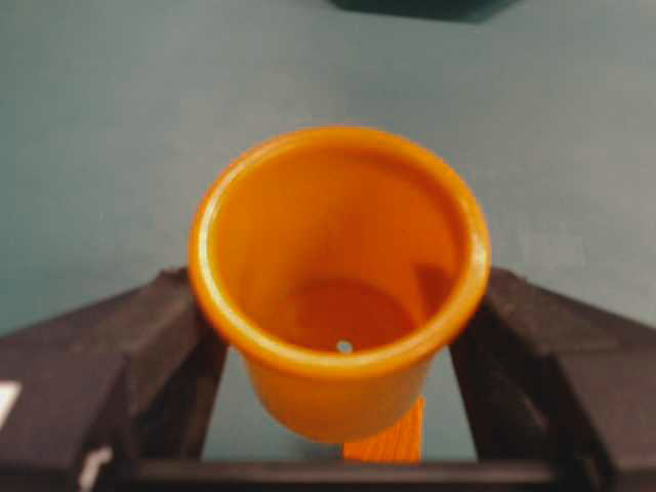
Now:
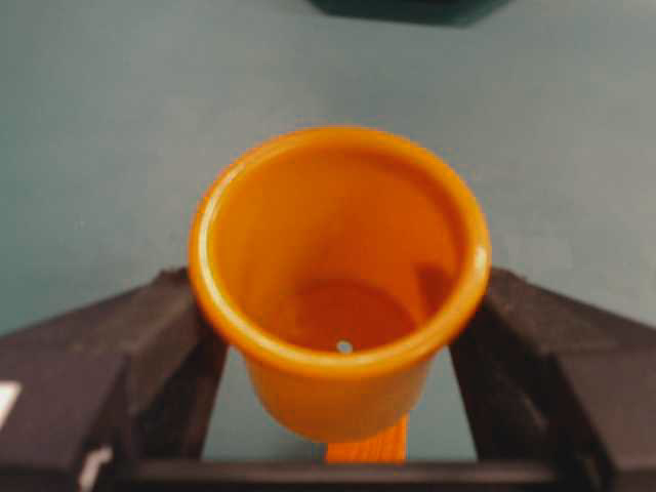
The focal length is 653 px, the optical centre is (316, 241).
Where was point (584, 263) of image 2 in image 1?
[593, 260]
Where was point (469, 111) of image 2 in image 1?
[480, 108]
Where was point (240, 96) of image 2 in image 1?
[253, 91]
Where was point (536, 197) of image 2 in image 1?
[546, 194]
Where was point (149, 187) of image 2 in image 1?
[163, 179]
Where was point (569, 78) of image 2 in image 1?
[580, 76]
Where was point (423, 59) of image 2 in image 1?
[435, 57]
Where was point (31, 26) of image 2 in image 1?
[47, 19]
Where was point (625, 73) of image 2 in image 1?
[636, 72]
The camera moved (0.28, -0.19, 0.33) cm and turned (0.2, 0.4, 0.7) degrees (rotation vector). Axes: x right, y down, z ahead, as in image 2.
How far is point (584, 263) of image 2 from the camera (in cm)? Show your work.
Same point in image 1: (593, 260)
Lens distortion: small
With the camera's turn undone = (593, 260) rotated by (-0.2, -0.4, -0.7) degrees = (588, 259)
Shift in x = 588 - 584 = 4 px, too small to triangulate
Estimated depth ≈ 26.7 cm
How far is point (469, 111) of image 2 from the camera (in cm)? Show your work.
Same point in image 1: (480, 108)
Lens distortion: small
With the camera's turn undone = (480, 108) rotated by (-0.2, -0.4, -0.7) degrees = (473, 109)
Shift in x = 473 - 469 = 4 px, too small to triangulate
Estimated depth ≈ 31.4 cm
